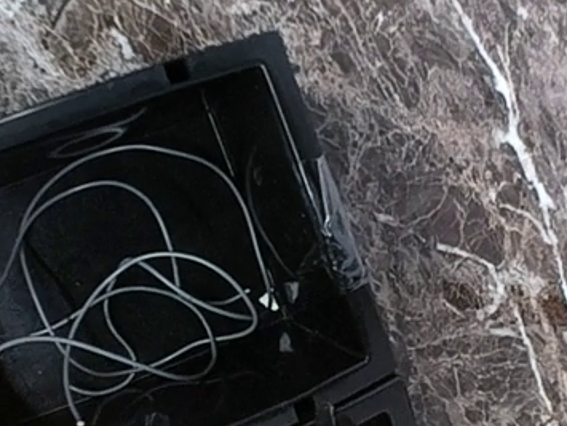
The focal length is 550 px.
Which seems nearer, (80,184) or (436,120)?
(80,184)

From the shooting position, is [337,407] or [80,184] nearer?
[337,407]

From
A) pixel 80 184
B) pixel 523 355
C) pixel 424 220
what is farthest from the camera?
pixel 523 355

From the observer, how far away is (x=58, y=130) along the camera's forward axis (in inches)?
5.64

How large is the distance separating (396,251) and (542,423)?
0.529ft

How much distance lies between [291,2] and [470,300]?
7.09 inches

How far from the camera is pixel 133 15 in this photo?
8.88 inches

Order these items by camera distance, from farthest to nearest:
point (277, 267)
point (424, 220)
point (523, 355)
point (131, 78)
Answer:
point (523, 355) → point (424, 220) → point (277, 267) → point (131, 78)

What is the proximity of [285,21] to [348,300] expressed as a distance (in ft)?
0.466

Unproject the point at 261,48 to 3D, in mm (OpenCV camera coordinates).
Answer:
(-7, -50, 163)

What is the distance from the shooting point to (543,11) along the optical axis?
0.306 m

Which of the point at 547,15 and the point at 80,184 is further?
the point at 547,15

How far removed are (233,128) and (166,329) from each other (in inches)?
3.52

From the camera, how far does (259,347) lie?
0.223 metres

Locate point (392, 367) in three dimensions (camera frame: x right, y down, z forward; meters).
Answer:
(0.037, 0.052, 0.177)

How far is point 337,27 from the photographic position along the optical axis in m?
0.257

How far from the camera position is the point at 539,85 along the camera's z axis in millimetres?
301

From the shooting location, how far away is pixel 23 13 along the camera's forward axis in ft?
0.686

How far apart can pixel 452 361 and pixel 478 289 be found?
1.60 inches

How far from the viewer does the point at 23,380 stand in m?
0.207

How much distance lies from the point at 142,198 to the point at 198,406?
8.9 centimetres

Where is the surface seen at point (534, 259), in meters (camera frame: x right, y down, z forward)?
(0.146, 0.029, 0.298)

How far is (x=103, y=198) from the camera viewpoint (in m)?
0.219
